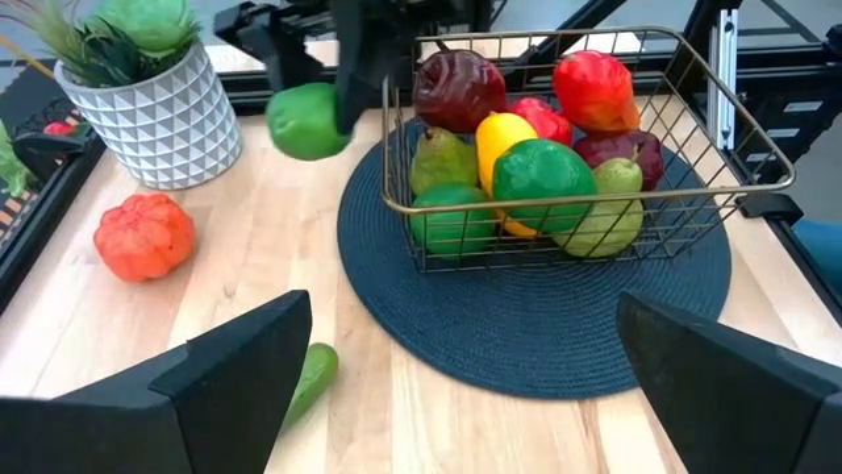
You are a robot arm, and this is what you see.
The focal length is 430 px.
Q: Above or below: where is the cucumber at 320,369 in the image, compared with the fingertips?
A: Below.
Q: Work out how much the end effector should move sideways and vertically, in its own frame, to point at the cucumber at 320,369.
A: 3.4 in left; 5.4 in down.
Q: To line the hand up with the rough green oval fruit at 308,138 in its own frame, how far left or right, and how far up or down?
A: 3.2 in left; 1.0 in up.
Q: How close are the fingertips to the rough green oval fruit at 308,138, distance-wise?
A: 7.5 in.
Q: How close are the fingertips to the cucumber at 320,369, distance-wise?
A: 9.0 in.
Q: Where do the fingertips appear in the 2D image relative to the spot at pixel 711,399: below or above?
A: Above.
